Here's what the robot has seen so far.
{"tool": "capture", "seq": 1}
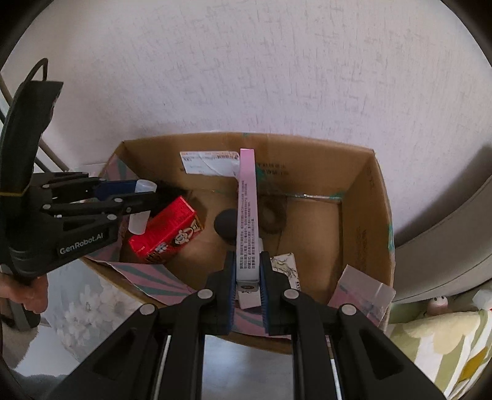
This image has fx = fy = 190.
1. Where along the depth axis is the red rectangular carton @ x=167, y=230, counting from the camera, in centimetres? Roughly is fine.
19
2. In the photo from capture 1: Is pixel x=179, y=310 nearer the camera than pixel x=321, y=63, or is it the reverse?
pixel x=179, y=310
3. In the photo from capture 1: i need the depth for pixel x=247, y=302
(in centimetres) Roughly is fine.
16
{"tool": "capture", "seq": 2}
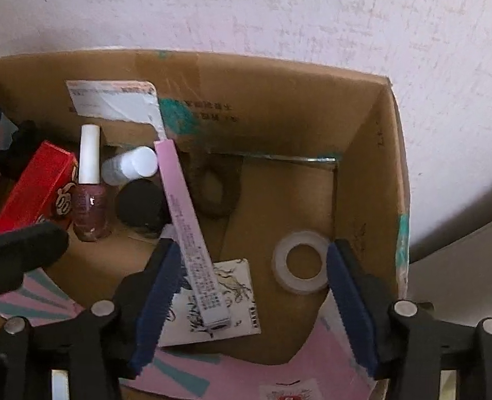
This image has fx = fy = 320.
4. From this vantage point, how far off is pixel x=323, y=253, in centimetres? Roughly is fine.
21
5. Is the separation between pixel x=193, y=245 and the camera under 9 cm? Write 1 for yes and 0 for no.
0
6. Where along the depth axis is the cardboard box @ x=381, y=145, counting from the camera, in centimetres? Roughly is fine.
15
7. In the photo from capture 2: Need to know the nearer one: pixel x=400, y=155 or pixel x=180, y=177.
pixel x=400, y=155
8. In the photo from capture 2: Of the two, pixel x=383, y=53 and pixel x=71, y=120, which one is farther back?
pixel x=71, y=120
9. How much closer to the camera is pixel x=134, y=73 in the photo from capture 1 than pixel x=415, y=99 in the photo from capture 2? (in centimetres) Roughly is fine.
5
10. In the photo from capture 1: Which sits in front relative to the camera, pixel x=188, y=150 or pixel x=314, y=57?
pixel x=314, y=57
